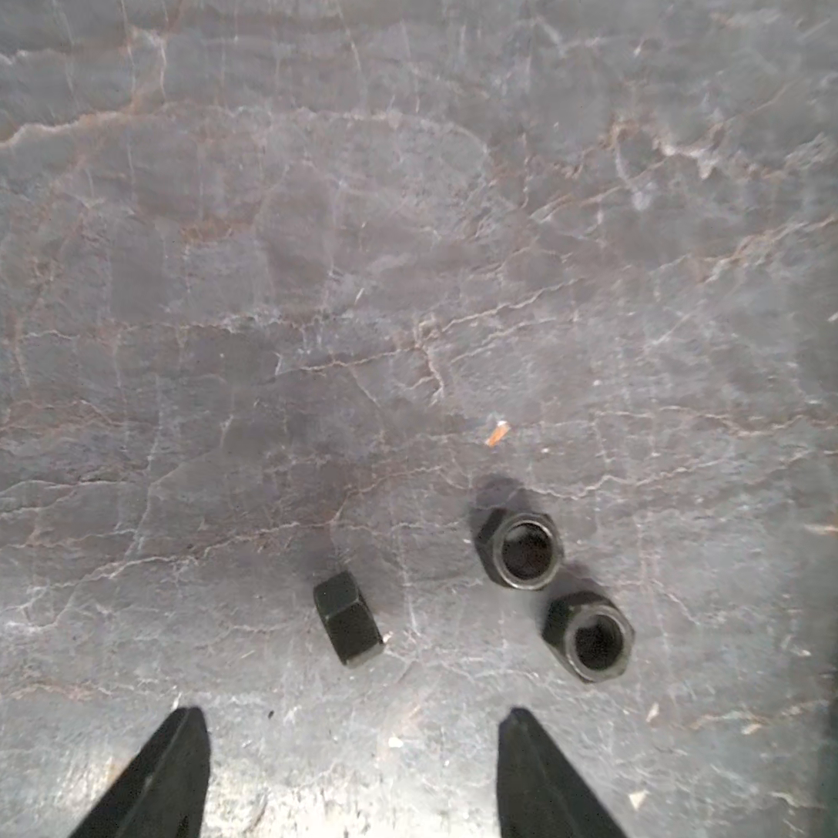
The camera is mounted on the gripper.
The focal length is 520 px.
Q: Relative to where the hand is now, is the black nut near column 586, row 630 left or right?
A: Right
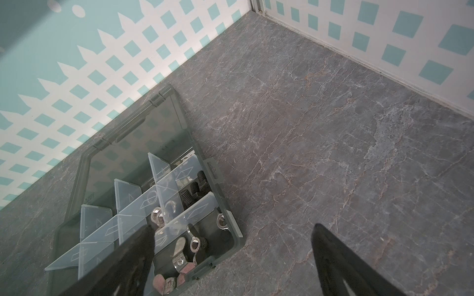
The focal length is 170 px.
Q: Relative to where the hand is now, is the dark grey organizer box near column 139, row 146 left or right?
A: Left
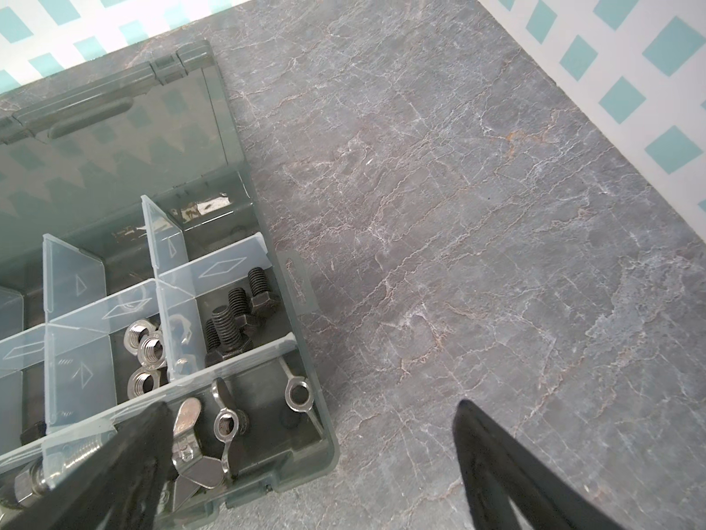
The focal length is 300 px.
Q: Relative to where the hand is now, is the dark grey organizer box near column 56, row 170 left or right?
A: Left
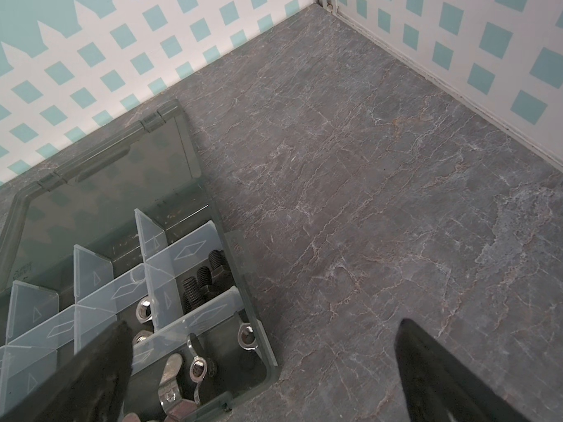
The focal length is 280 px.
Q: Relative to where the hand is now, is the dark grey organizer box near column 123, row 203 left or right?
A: Left
